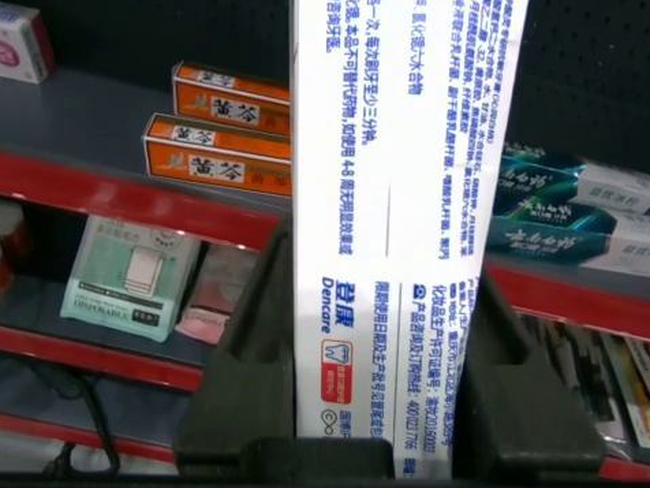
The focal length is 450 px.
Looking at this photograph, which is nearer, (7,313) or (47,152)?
(47,152)

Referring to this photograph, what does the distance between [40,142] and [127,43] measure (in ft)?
0.606

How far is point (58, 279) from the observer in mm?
778

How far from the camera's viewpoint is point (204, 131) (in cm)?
39.5

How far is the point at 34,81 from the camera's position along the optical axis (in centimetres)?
46.9

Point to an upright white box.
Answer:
[408, 161]

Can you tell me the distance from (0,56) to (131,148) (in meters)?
0.181

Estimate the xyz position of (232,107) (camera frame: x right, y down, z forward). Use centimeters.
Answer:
(-9.7, -13.9, 45.8)

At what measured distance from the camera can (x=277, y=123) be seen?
0.467 meters

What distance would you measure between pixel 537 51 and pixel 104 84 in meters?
0.531

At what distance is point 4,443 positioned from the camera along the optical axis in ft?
3.395

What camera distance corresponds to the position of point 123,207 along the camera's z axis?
41.1cm

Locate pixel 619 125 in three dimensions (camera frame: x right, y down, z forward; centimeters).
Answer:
(41.1, -16.7, 63.5)

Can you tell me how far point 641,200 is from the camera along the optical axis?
48.1 cm

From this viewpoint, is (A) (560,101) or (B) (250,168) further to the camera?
(A) (560,101)

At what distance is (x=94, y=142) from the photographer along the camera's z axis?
1.389 feet

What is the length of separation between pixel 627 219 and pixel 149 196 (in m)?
0.448

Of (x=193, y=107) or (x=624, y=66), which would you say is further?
(x=624, y=66)
